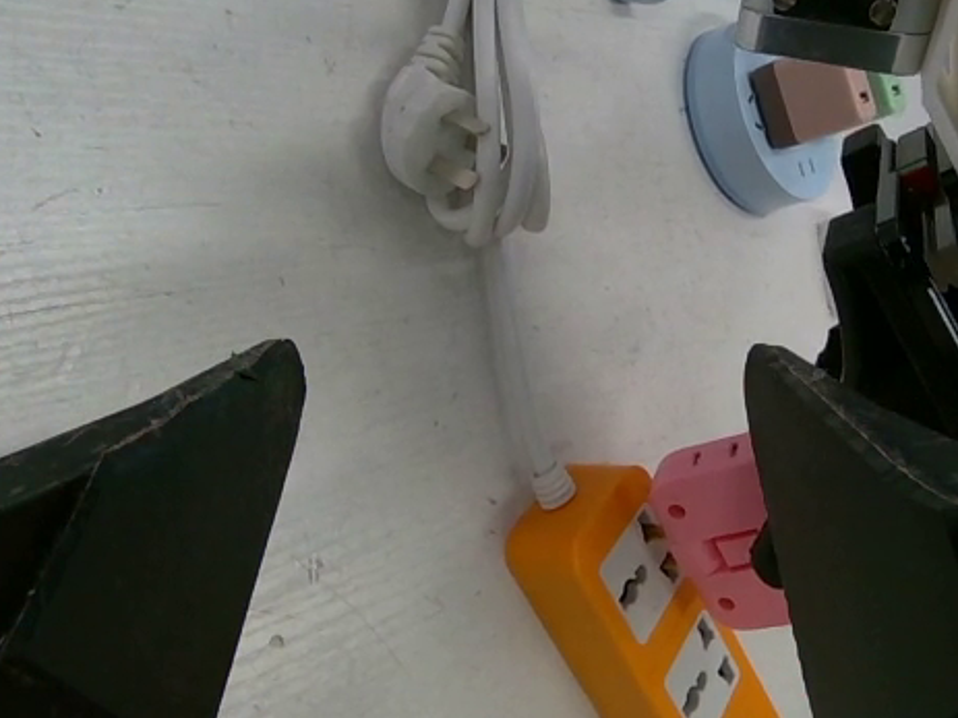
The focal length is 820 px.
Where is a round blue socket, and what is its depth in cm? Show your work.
Position in the image: (764, 178)
Edges: (689, 56), (810, 200)
Span in pixels = sqrt((810 - 689)^2 + (200 - 56)^2) = 188 px
Actual span ≈ 9.5 cm
Depth = focal length * actual span / span in pixels = 820 * 9.5 / 188 = 41.4 cm
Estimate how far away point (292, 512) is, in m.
0.222
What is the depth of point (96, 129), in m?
0.204
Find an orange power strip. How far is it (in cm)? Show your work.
Position in the image: (669, 677)
Edges: (573, 672), (702, 603)
Span in pixels = sqrt((702 - 573)^2 + (672 - 603)^2) = 146 px
Actual span ≈ 5.1 cm
Depth = focal length * actual span / span in pixels = 820 * 5.1 / 146 = 28.6 cm
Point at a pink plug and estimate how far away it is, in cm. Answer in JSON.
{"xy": [710, 505], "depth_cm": 26.1}
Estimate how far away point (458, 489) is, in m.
0.263
